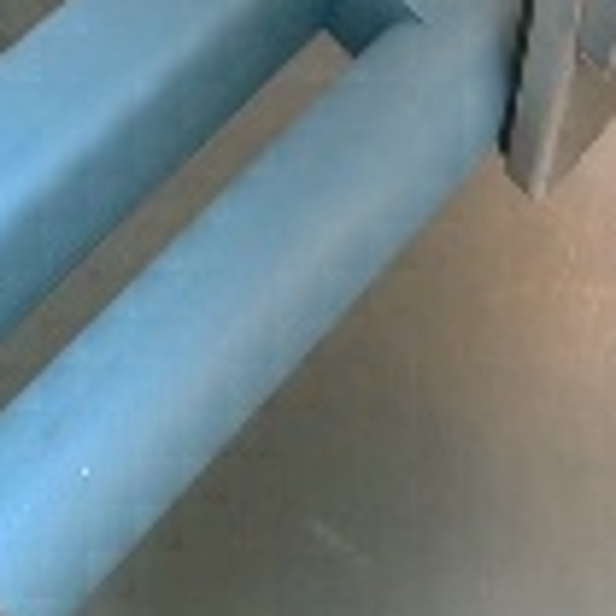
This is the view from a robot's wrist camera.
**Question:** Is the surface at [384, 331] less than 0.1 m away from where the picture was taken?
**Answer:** no

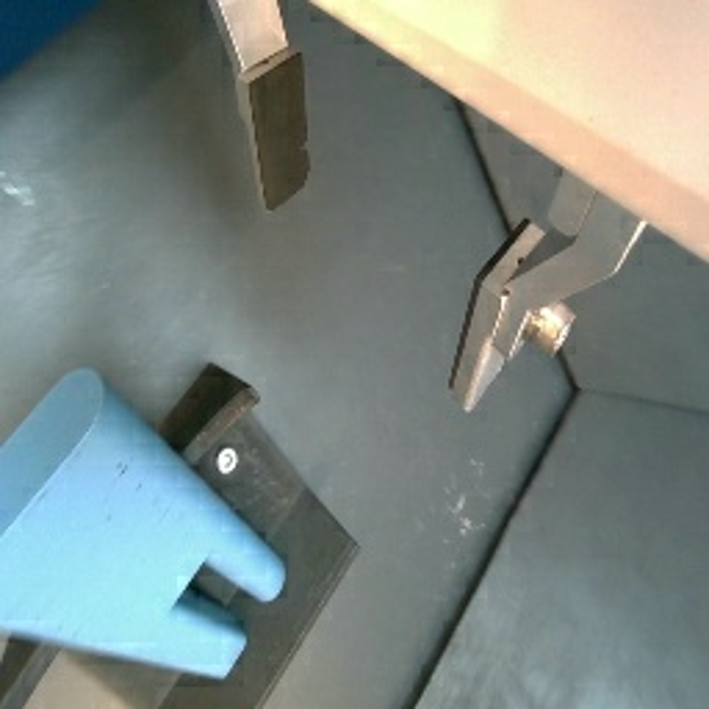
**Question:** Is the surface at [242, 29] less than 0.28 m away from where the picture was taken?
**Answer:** yes

